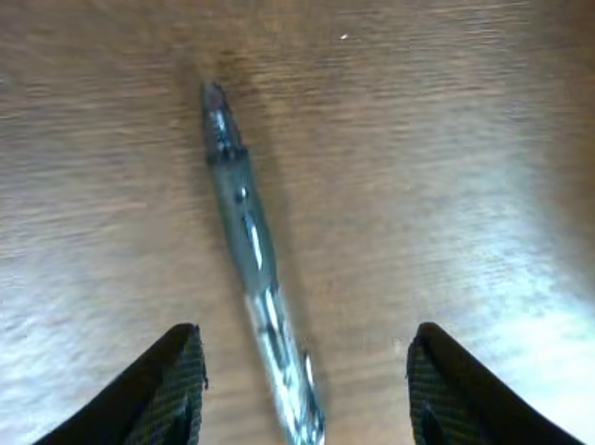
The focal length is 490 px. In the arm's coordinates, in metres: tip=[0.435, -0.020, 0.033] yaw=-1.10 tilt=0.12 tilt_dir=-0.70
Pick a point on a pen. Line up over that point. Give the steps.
Pen: pixel (242, 230)
Where the gripper would land: (295, 233)
Error right in the image ≈ -0.014 m
Error up in the image ≈ 0.005 m
Image right, in the arm's axes = (cos(yaw), sin(yaw)) = (cos(-1.10), sin(-1.10)) = (0.454, -0.891)
Image up, in the arm's axes = (-sin(yaw), cos(yaw)) = (0.891, 0.454)
Move = error right × image right + error up × image up = -0.014 × (0.454, -0.891) + 0.005 × (0.891, 0.454) = (-0.002, 0.015) m
New position = tip + move = (0.435, -0.020) + (-0.002, 0.015) = (0.433, -0.005) m
Length of the move = √((-0.002)² + 0.015²) = 0.015 m
Lined up to begin with (within 0.02 m)? 0.015 < 0.02, so yes
